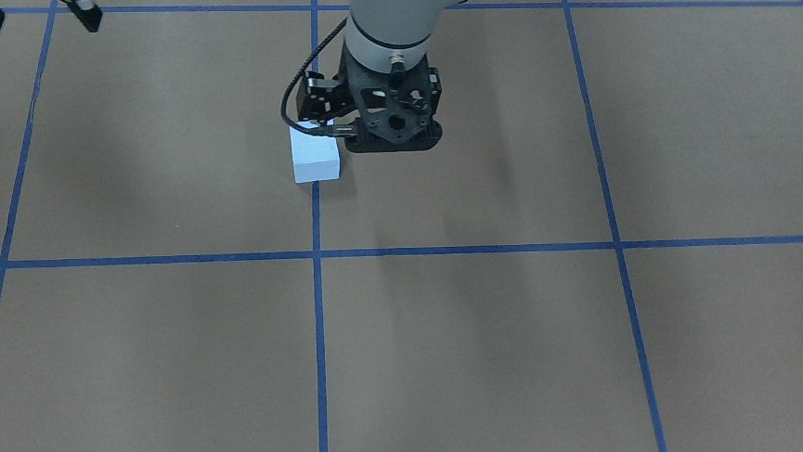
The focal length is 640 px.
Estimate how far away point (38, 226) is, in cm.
83.7
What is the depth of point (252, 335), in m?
0.79
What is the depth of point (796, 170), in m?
0.92
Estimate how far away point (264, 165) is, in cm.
88.3
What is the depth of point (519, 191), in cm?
88.7
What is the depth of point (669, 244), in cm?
86.4
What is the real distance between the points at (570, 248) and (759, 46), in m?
0.49
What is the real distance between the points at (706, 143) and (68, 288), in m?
0.90
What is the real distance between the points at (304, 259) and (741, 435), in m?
0.57
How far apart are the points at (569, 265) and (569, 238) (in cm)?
3.9
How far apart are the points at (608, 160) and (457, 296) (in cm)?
30.5
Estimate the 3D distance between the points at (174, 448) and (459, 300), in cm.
38.1
